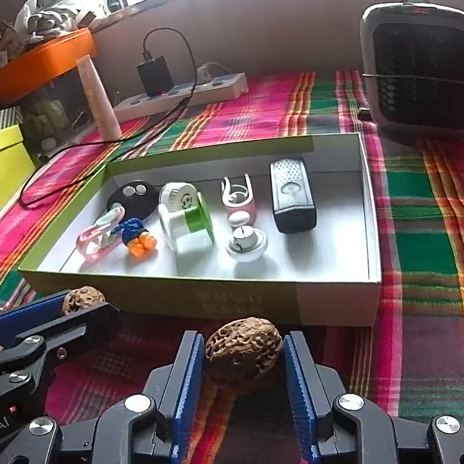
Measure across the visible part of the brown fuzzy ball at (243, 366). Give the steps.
Real size: about 2.8 cm
Edge pixels: (243, 319), (243, 394)
Apparent size = 394 - 319 = 75 px
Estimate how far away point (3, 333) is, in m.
0.13
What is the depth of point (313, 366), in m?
0.09
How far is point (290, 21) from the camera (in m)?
0.48
